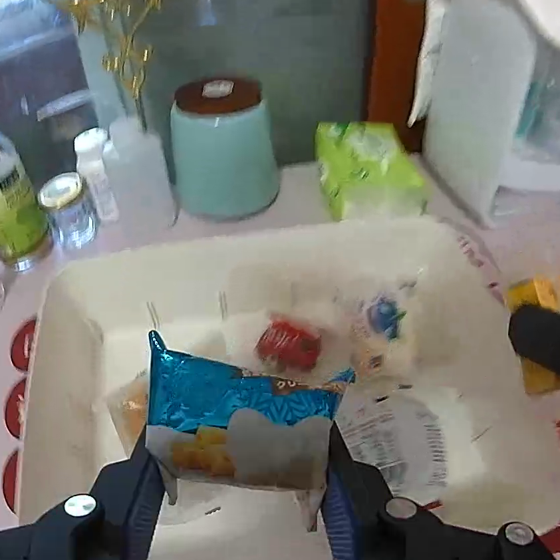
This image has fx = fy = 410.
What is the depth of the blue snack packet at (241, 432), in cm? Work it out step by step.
True size: about 4.7 cm
Opposite edges: (146, 412), (327, 451)
Apparent size = sqrt((327 - 146)^2 + (451 - 412)^2) = 185 px
Distance = focal length * true size / apparent size = 410 * 4.7 / 185 = 10.4 cm
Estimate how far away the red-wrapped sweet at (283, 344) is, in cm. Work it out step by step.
True size: about 4.6 cm
Opposite edges: (261, 335), (318, 359)
Apparent size = sqrt((318 - 261)^2 + (359 - 335)^2) = 62 px
Distance = focal length * true size / apparent size = 410 * 4.6 / 62 = 30.4 cm
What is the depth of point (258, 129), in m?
0.365
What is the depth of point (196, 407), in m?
0.101
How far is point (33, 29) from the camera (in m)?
0.310
